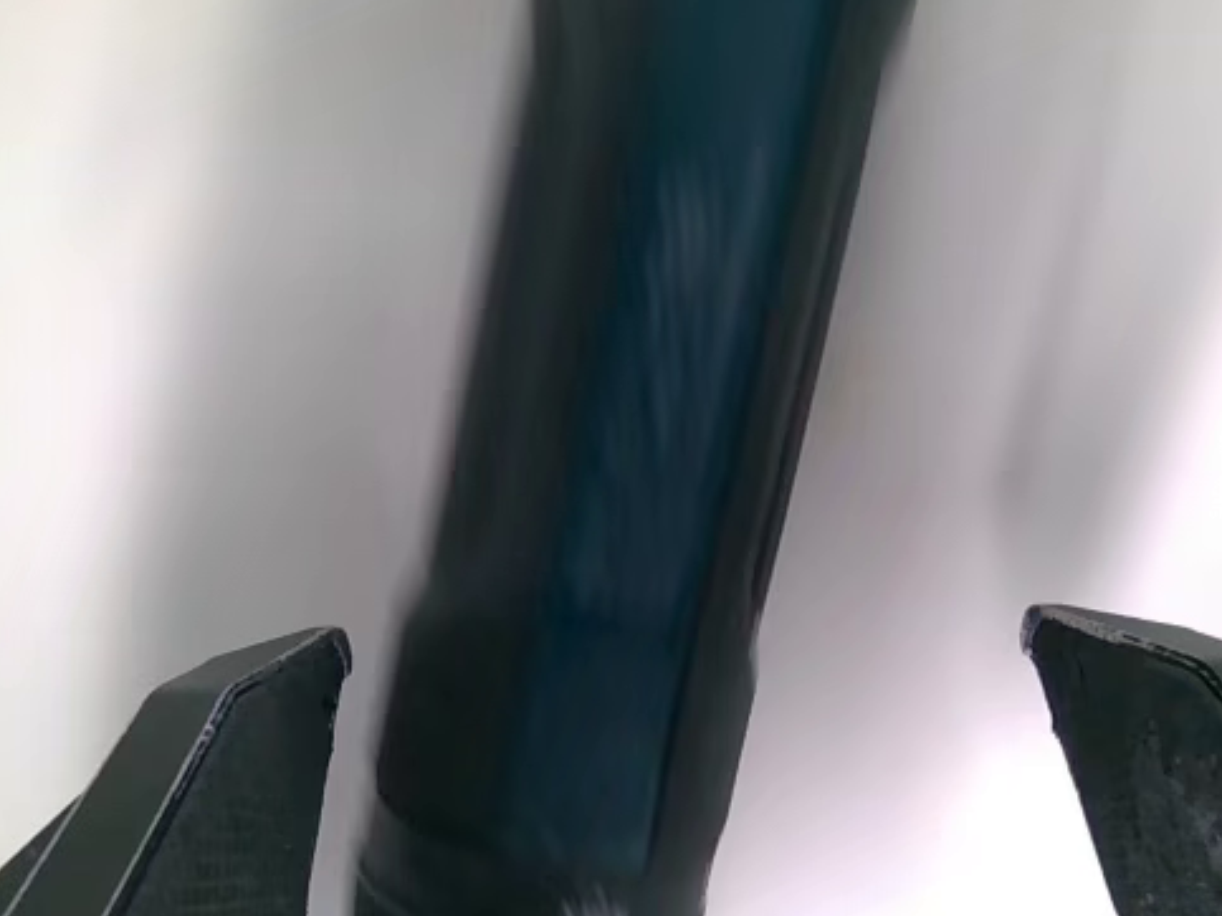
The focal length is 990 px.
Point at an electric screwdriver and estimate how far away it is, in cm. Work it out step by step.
Location: (570, 694)
Edges: (435, 538), (761, 612)
Apparent size = sqrt((761 - 435)^2 + (612 - 538)^2) = 334 px
Actual size: about 3.2 cm
Distance from the camera = focal length * actual size / apparent size = 990 * 3.2 / 334 = 9.5 cm
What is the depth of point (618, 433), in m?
0.09
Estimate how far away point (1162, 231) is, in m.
0.12
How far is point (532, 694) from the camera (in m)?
0.09
